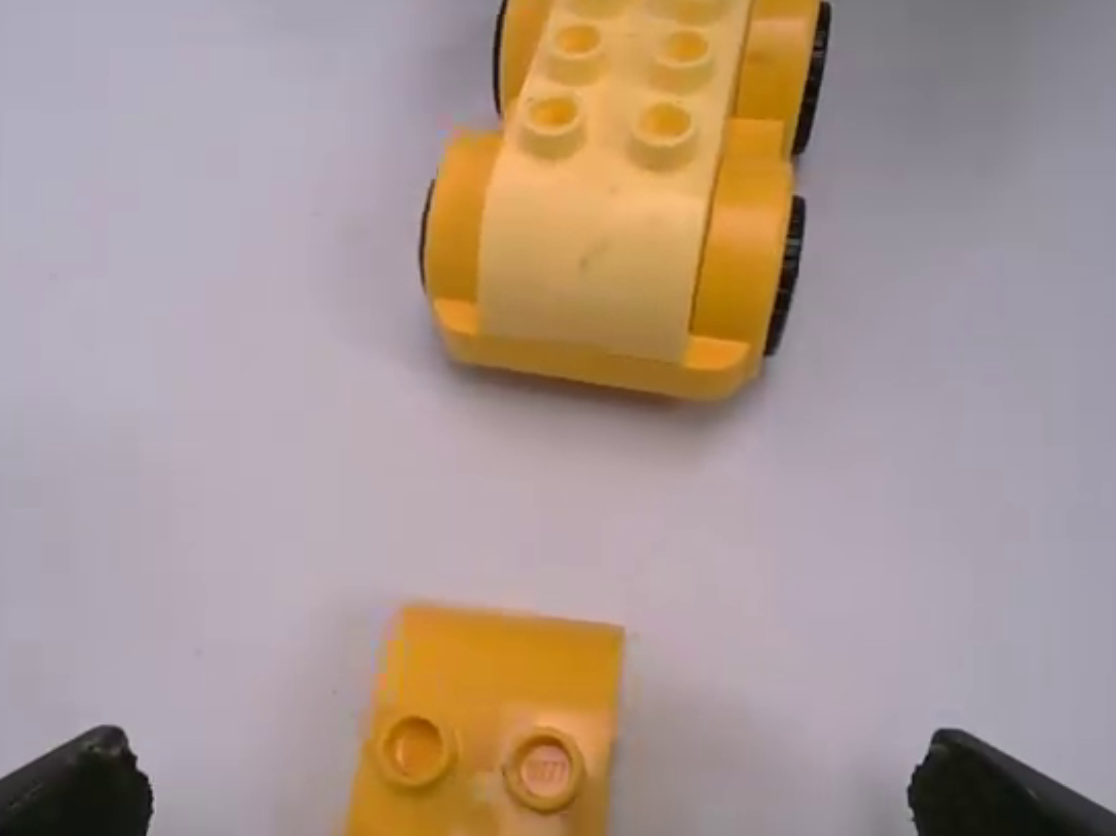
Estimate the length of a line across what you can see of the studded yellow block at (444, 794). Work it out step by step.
Real size ≈ 3.1 cm
Opposite edges: (354, 786), (606, 810)
Apparent size = √((606 - 354)² + (810 - 786)²) = 253 px
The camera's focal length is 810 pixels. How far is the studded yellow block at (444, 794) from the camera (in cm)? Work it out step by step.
Depth = focal length · real size / apparent size = 810 · 3.1 / 253 = 9.9 cm
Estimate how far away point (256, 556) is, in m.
0.136
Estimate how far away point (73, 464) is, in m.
0.148
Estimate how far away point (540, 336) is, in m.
0.123
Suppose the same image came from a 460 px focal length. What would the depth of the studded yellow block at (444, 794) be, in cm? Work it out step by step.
Depth = focal length · real size / apparent size = 460 · 3.1 / 253 = 5.6 cm
